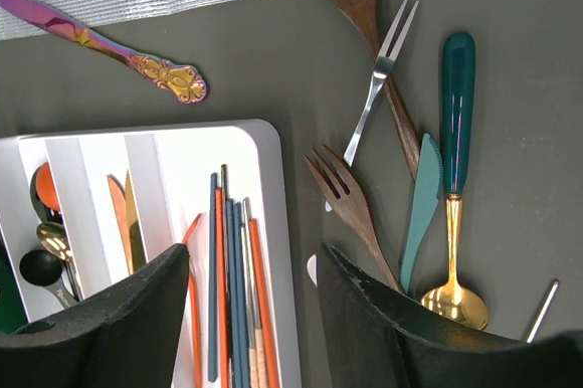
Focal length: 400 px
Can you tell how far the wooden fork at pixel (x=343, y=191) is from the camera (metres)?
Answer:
0.242 m
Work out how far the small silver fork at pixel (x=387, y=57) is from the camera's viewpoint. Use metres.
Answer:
0.211 m
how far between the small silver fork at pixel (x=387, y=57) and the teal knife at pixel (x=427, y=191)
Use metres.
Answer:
0.077 m
